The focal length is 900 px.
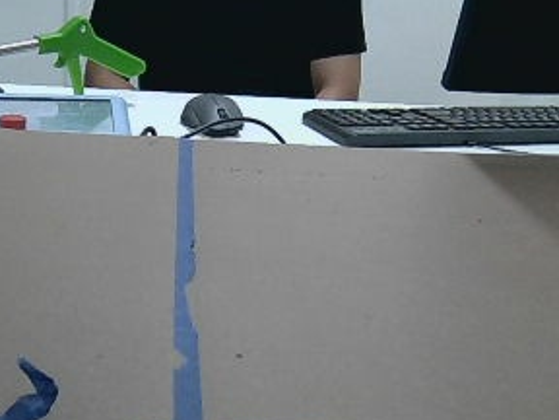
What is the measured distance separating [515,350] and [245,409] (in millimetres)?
131

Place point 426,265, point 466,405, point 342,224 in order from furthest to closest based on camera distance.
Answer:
point 342,224 > point 426,265 > point 466,405

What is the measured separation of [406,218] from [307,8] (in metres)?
1.120

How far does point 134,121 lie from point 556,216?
27.34 inches

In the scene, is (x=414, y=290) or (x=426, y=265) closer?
(x=414, y=290)

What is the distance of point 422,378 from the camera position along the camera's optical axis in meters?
0.353

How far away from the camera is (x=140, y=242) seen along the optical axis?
461 mm

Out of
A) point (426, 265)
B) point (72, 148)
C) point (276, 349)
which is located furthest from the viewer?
point (72, 148)

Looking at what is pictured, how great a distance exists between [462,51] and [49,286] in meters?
0.452

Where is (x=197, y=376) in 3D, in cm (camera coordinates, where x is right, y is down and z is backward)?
(-3.1, 6.3, -33.4)

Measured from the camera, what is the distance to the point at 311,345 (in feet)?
1.214

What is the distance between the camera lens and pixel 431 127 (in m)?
1.172

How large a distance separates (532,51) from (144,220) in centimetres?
40.7

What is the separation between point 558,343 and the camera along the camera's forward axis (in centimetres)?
39.7

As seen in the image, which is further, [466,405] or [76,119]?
[76,119]

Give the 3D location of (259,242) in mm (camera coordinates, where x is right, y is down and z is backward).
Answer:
(-11, 17, -479)

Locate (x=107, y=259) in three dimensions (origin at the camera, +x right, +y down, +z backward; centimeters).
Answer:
(-8.5, 2.4, -43.7)

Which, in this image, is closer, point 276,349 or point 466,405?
point 466,405

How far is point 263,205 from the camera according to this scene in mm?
541

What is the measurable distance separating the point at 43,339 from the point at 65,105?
29.65 inches

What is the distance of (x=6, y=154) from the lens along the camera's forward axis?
1.946ft

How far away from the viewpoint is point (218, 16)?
5.306 feet

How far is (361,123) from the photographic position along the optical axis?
116.0 cm
